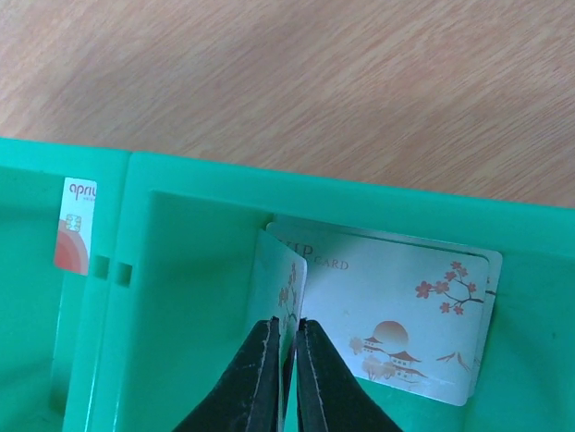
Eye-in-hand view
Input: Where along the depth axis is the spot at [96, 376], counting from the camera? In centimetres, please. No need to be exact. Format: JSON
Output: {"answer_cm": 10}
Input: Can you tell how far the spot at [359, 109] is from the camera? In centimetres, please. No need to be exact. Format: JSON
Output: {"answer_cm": 16}
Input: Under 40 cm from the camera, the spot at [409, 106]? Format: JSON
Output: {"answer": true}
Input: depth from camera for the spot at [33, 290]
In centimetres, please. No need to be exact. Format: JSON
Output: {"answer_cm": 20}
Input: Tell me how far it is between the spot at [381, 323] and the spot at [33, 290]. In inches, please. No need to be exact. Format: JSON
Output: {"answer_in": 7}
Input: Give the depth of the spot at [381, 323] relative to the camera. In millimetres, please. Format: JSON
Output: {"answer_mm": 138}
